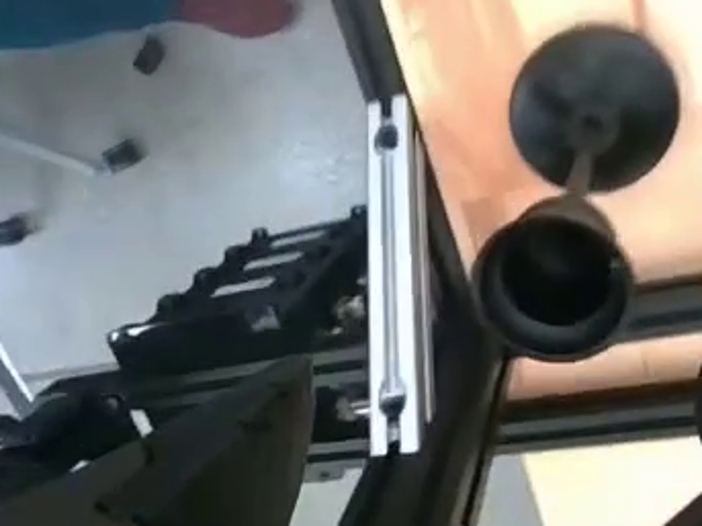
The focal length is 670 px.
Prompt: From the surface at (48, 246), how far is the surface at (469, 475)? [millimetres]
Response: Roughly 1480 millimetres.

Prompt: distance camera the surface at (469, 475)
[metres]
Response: Roughly 0.233 metres.

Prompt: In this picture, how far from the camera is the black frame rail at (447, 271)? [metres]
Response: Roughly 0.307 metres.

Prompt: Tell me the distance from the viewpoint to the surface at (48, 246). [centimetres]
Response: Roughly 153.8 centimetres.

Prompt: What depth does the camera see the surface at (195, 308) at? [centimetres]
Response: Roughly 43.6 centimetres.

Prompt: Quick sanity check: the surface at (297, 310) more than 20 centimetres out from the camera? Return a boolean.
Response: True

